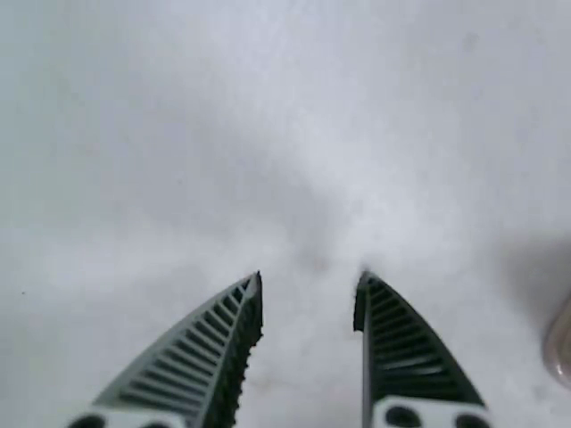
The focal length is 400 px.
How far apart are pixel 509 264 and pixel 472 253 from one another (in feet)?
0.05

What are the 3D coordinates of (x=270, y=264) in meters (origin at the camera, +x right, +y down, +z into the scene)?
(-0.005, 0.018, 0.147)

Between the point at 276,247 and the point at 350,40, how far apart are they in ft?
0.26

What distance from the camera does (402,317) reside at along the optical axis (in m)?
0.10

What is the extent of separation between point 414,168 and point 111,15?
4.65 inches

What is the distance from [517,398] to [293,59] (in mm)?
153

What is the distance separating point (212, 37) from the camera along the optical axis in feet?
0.46

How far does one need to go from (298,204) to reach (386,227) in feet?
0.11

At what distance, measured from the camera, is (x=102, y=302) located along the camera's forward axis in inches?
5.73

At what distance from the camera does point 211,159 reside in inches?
5.64

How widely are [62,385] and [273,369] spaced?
0.252 ft

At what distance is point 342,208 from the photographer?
14.7 centimetres

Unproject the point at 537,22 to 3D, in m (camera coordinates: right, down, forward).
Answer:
(0.091, -0.070, 0.145)

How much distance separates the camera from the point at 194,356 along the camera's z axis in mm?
94

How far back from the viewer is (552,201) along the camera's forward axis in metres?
0.15

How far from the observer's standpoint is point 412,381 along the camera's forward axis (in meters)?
0.09

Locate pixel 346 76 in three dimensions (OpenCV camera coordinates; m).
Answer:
(0.022, -0.049, 0.143)

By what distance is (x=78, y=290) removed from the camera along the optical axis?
0.14 meters
